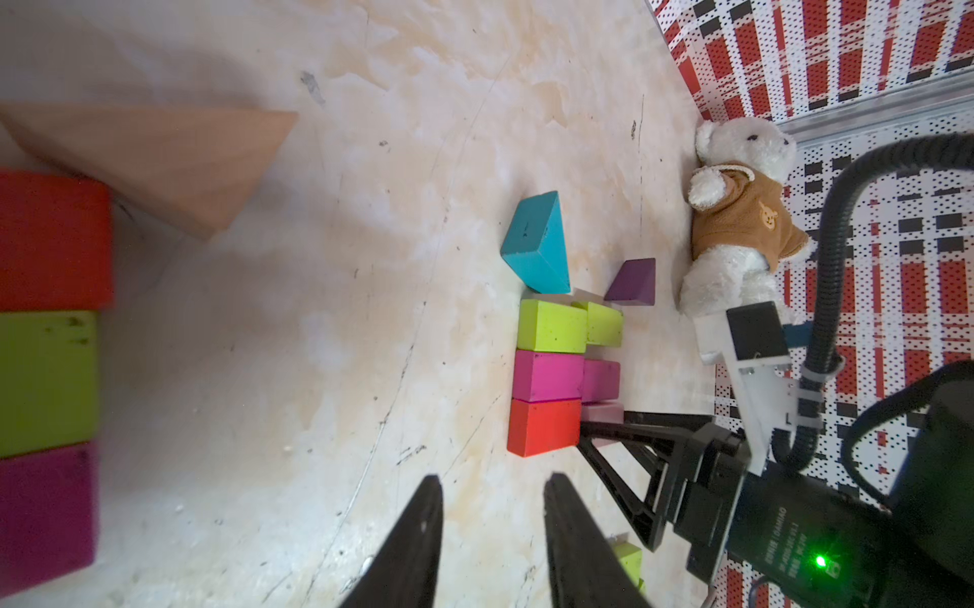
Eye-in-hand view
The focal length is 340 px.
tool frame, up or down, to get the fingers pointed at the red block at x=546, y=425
Down.
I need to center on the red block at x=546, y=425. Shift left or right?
Right.
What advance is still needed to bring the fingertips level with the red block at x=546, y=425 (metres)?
0.095 m.
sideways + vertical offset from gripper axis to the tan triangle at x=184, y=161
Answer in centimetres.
Left by 7.5 cm / up by 7.9 cm.
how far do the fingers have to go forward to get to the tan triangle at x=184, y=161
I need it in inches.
1.0 in.
